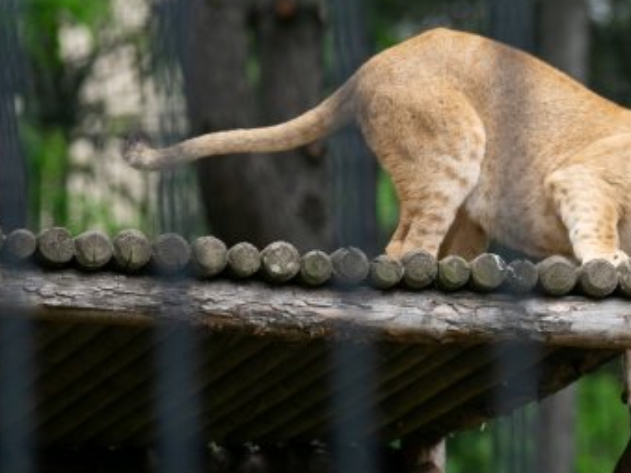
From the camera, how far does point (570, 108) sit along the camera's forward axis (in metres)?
15.5

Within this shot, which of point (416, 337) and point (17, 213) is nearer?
point (17, 213)

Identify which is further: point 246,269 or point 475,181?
point 475,181

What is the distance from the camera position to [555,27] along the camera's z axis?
1090 inches

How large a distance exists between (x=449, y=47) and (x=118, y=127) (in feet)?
45.9

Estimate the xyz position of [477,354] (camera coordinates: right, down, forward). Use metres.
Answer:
(0.48, 0.35, 13.52)

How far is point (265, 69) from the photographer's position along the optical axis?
21.7m

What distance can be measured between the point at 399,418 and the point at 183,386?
1.62 meters

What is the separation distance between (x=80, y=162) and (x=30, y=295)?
18.3m

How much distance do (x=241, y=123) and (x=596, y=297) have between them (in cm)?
856

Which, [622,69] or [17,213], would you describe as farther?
[622,69]

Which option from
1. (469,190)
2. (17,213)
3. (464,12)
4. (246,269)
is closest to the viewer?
(17,213)

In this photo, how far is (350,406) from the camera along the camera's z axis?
14.9 meters

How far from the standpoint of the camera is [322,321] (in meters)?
12.0

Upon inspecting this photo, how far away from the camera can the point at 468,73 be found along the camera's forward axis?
48.7 ft

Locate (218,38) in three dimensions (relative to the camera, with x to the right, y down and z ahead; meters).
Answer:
(-0.45, -0.91, 21.08)

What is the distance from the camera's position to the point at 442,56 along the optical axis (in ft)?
48.9

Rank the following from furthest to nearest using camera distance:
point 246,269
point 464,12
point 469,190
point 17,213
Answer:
point 464,12, point 469,190, point 246,269, point 17,213

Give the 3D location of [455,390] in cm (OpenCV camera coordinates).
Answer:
(45, 49, 1459)

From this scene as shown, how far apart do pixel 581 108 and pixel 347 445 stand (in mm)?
1396

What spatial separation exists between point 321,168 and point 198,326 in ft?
32.5

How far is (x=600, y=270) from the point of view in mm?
12459

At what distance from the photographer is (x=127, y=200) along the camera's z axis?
28241 millimetres
